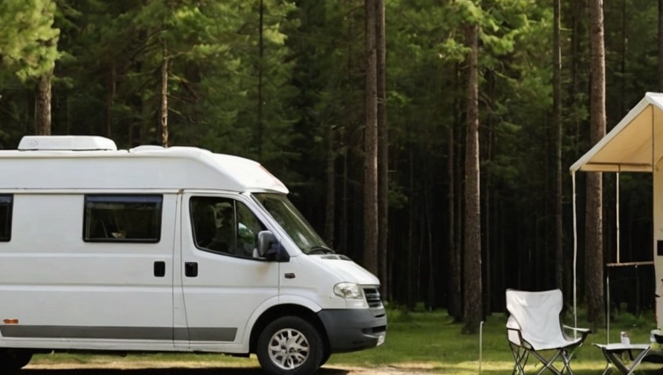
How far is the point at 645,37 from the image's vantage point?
35.7 meters

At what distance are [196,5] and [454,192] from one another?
11.9 metres

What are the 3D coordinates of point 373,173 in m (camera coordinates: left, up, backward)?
(-0.85, 0.27, -25.61)

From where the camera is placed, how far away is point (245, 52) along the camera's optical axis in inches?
1416

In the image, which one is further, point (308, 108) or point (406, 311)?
point (308, 108)

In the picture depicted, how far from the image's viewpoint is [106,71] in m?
31.1

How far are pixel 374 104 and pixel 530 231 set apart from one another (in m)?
17.9

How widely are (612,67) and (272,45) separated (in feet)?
32.1

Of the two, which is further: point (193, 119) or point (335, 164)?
point (335, 164)

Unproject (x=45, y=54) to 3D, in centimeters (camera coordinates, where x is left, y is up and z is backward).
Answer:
(407, 189, -1866)

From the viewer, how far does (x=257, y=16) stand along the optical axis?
35344 millimetres

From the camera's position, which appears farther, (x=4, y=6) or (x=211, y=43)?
(x=211, y=43)

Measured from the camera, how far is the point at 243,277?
13.8 meters

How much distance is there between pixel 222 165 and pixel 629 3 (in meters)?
24.6

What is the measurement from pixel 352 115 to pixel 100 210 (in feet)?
60.9

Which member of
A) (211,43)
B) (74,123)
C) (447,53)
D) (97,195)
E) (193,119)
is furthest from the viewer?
(74,123)

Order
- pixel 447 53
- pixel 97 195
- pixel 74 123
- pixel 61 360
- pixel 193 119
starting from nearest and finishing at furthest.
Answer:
1. pixel 97 195
2. pixel 61 360
3. pixel 447 53
4. pixel 193 119
5. pixel 74 123

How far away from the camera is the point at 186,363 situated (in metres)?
16.3

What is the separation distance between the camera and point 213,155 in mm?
14131

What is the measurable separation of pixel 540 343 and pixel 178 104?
23.0m

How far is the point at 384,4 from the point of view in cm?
2716

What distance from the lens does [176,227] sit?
13879 millimetres

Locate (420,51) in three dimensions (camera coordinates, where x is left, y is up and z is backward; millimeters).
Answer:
(-1978, 3035, -28439)
